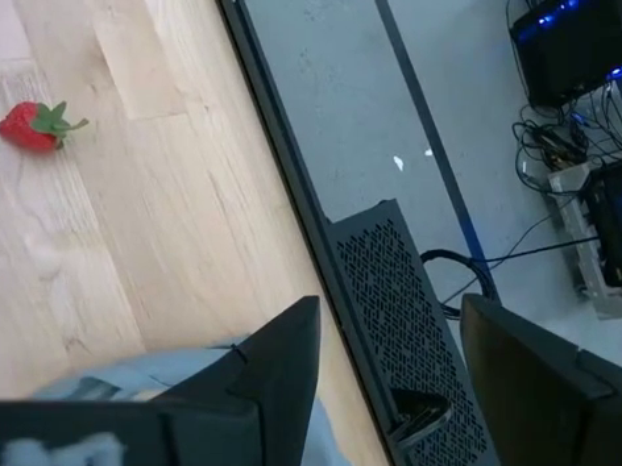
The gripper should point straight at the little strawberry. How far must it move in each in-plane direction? Jog 9 inches left and 1 inch up.
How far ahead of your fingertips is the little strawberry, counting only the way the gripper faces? Around 8 inches forward.
